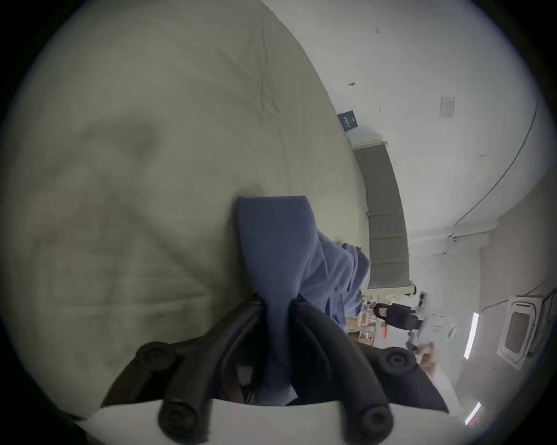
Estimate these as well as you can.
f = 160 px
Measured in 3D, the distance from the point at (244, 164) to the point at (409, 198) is 2819 millimeters.
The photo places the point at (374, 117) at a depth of 963 millimeters.
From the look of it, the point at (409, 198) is 2020 millimeters from the camera.
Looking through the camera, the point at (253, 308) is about 85 millimeters away.
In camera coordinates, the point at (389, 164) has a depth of 1054 millimeters.
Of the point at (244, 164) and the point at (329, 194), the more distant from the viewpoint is the point at (329, 194).
